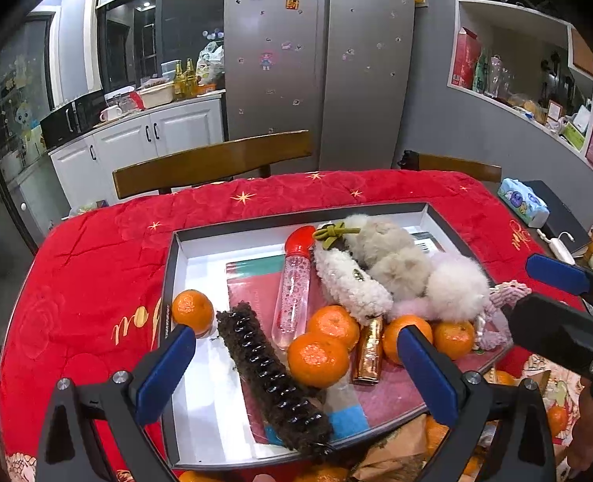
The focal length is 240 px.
What's the z-distance of point column 288, row 381 from the camera?
A) 25.4cm
B) 12.6cm
B
Tell me which of point column 256, row 141 and point column 371, row 344 is more distant from the lens.
A) point column 371, row 344
B) point column 256, row 141
B
What's the distance from my viewpoint to point column 172, row 385?
A) 0.9cm
B) 1.8cm
C) 7.5cm
D) 3.7cm
C
From this vantage point, how far off is point column 143, row 345?
A) 9.6cm
B) 16.2cm
B
I need the actual distance from point column 371, row 344 to point column 429, row 348, not the on-screen one.
A) 39.0cm
B) 9.3cm
C) 4.5cm
D) 19.0cm
B
How far does point column 294, row 206 lie from the point of view of this shot?
A) 32.7cm
B) 65.6cm
C) 8.2cm
D) 16.3cm
A
